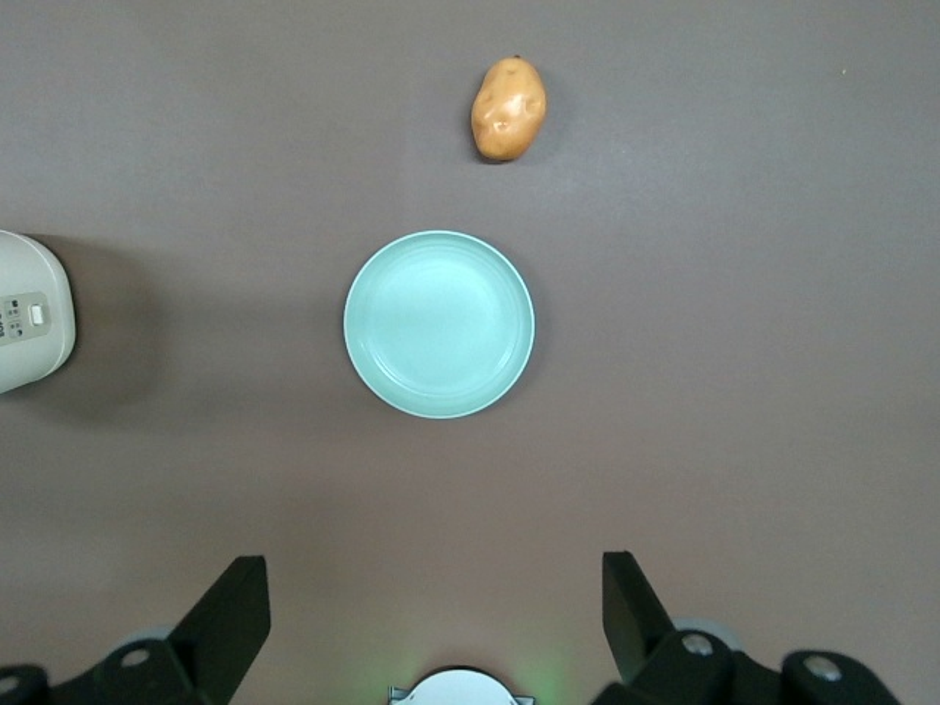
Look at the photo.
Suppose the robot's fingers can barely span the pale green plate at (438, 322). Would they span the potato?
yes
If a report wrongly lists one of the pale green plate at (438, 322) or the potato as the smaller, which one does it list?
the pale green plate
